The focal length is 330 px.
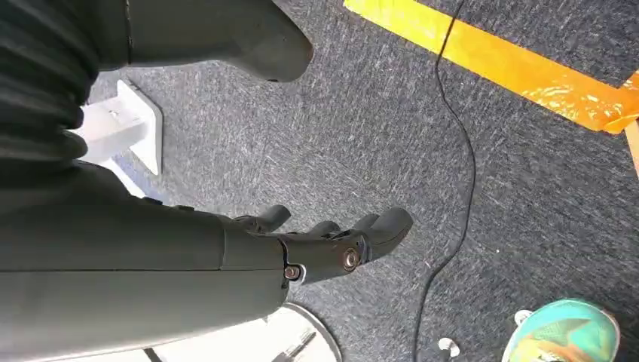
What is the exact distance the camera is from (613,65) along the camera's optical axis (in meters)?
0.413

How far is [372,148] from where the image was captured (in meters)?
0.665

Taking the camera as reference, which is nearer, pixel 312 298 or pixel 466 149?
pixel 466 149

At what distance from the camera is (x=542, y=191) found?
0.506 metres

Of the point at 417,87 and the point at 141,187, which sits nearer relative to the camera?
the point at 417,87

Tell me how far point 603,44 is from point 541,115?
4.13 inches

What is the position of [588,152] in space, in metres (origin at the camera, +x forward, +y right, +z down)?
(0.455, 0.378, -0.043)

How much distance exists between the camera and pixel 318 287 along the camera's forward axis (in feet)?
3.081

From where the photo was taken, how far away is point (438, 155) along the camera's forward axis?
589 millimetres

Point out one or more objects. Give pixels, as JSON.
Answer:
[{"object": "thin black cable", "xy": [473, 173]}]

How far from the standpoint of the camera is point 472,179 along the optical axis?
0.568m

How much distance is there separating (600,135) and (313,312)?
833mm

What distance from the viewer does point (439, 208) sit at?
2.046 ft

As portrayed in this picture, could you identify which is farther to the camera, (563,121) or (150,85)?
(150,85)

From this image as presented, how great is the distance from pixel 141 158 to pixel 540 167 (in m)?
1.311

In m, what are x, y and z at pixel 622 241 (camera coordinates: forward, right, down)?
(0.469, 0.440, 0.085)

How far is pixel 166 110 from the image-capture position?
1079mm

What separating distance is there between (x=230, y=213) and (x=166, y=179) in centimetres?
37.0
